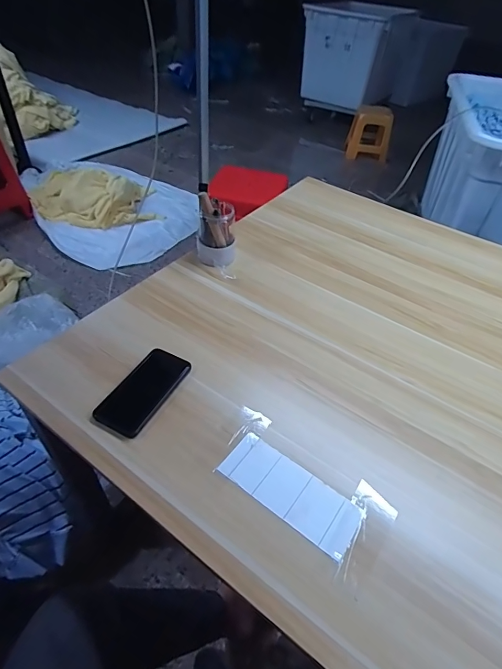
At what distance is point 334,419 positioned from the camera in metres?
0.612

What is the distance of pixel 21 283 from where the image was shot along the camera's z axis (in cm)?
172.4

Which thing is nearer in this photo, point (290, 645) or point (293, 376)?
point (293, 376)

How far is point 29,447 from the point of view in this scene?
1.018 metres

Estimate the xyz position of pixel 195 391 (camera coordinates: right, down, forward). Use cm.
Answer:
(-8.8, 9.0, 63.6)

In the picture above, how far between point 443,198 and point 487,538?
1509 mm

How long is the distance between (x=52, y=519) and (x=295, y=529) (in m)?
0.729

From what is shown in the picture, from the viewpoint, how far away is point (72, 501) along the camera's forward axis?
0.995 m

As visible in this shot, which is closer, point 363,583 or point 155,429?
point 363,583

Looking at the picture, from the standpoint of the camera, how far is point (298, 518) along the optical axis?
0.512 m

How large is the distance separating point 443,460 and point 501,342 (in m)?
0.303

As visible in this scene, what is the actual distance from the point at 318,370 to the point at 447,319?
321 mm

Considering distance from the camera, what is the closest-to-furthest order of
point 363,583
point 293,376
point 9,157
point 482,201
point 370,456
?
1. point 363,583
2. point 370,456
3. point 293,376
4. point 482,201
5. point 9,157

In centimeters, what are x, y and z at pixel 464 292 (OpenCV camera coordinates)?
(45.9, -9.1, 86.4)

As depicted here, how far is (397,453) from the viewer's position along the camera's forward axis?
579mm

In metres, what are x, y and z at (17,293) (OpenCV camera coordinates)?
(-0.978, -0.171, 1.679)

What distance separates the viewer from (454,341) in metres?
0.756

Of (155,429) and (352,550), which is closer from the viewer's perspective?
(352,550)

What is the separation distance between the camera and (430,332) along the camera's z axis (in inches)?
30.34

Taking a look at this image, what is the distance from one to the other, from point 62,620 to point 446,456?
59.4 centimetres

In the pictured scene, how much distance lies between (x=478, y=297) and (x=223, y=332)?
551 mm

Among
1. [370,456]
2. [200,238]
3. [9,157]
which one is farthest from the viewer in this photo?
[9,157]

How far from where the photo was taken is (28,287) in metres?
1.743
